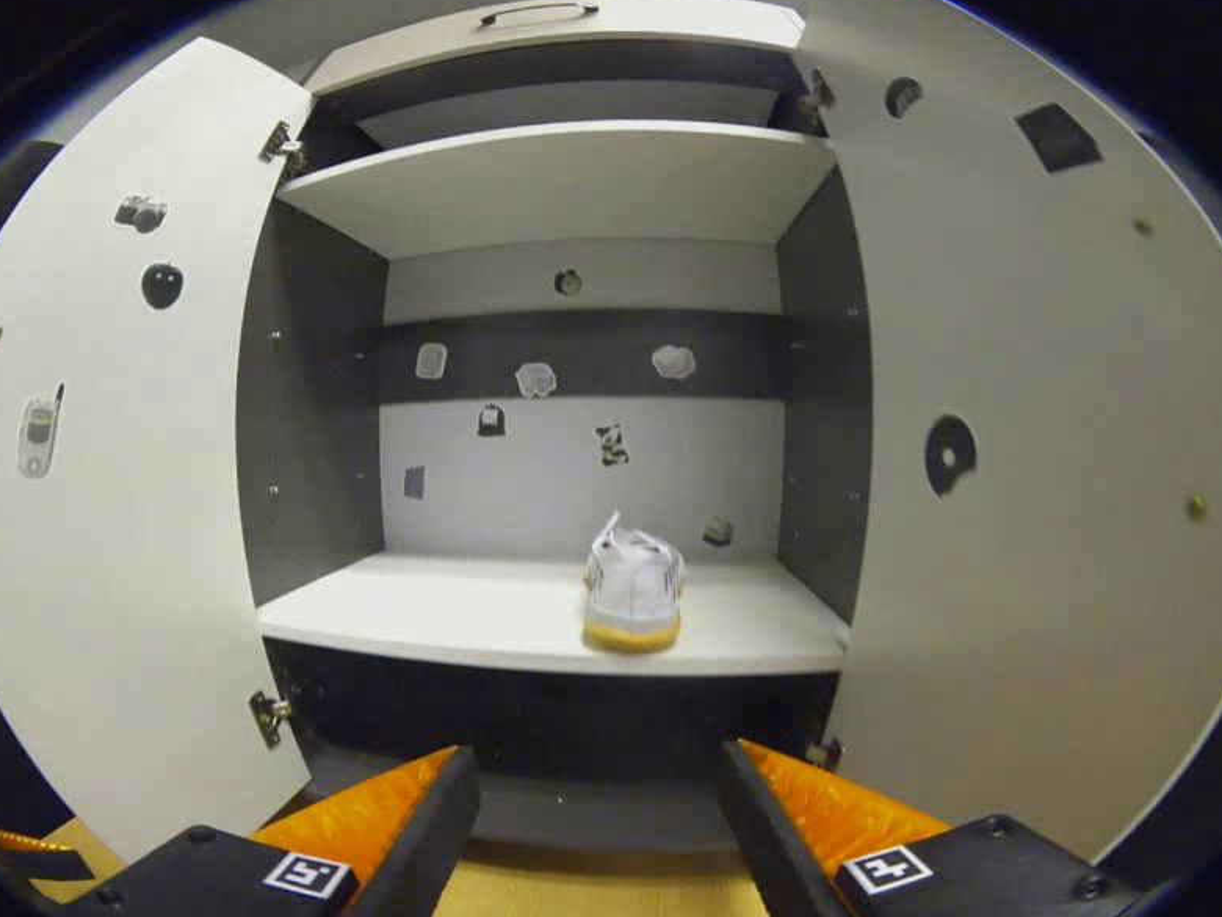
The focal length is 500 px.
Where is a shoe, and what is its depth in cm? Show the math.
Position in the image: (636, 572)
Edges: (587, 578), (680, 589)
Size in pixels = sqrt((680 - 587)**2 + (589 - 578)**2) = 94 px
Physical size ~ 6.6 cm
Distance = focal length * physical size / size in pixels = 500 * 6.6 / 94 = 35.1 cm
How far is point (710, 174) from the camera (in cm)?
34.0
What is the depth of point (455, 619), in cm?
38.2
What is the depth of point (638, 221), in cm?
46.9
